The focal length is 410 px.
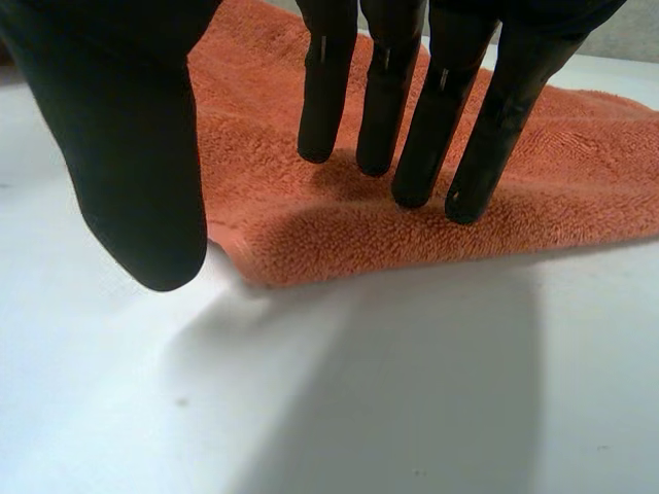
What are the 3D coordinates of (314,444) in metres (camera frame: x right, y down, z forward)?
(-0.004, 0.065, 0.131)

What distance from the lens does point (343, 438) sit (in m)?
0.133

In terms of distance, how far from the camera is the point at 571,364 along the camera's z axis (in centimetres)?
15.7

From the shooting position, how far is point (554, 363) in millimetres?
157

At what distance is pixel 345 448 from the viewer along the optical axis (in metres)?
0.131

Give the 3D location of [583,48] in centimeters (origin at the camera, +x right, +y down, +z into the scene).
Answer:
(38.6, -29.2, 60.2)

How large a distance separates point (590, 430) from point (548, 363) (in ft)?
0.084

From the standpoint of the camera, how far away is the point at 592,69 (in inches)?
21.67

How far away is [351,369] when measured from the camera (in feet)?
0.491

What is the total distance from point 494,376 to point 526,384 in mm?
12

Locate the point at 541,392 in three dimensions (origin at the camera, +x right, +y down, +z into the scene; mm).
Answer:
(79, 55, 148)

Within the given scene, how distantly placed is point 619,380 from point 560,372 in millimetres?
22

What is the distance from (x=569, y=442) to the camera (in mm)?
136

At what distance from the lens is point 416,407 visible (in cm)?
14.2

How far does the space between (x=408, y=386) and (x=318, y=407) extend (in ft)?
0.109

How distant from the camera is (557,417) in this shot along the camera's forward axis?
142 millimetres
